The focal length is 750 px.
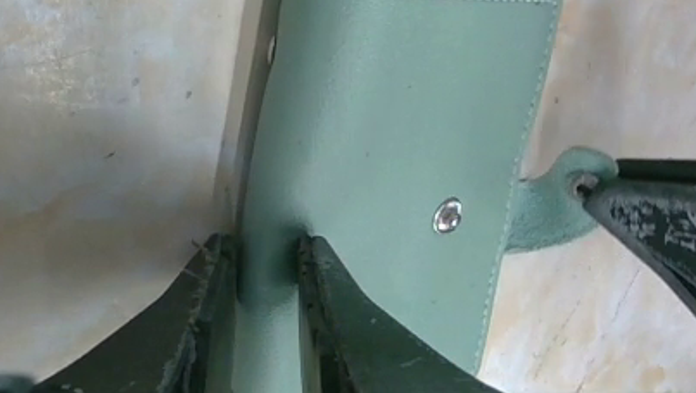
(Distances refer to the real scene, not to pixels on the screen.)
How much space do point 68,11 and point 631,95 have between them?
0.193 metres

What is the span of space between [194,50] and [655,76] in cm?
18.1

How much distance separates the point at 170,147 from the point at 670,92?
0.653 ft

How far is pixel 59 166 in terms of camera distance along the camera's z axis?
120mm

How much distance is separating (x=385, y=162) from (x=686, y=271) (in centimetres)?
9.7

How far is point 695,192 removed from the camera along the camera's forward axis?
0.629ft

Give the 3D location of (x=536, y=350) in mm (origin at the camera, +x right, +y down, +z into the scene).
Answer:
(63, 53, 267)

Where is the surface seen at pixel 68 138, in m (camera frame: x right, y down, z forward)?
(-0.047, -0.010, 0.120)

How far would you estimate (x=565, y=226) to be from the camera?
0.730 ft

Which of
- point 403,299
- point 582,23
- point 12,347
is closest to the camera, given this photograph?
point 12,347

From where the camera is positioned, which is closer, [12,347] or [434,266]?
[12,347]

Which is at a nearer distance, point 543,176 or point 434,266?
point 434,266

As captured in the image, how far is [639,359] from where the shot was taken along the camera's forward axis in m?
0.337

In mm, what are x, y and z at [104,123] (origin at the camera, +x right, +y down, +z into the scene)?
(-42, -13, 123)

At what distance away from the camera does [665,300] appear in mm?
335

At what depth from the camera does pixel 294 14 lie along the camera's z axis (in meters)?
0.137

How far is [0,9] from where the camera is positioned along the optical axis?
0.105m

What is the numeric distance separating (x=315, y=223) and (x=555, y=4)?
78mm

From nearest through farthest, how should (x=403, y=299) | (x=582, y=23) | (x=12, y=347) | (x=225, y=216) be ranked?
(x=12, y=347) < (x=225, y=216) < (x=403, y=299) < (x=582, y=23)

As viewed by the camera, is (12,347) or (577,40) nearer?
(12,347)

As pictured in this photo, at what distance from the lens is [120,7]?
0.388ft

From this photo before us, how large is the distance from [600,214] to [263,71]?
108mm

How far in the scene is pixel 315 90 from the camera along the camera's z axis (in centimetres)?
14.0
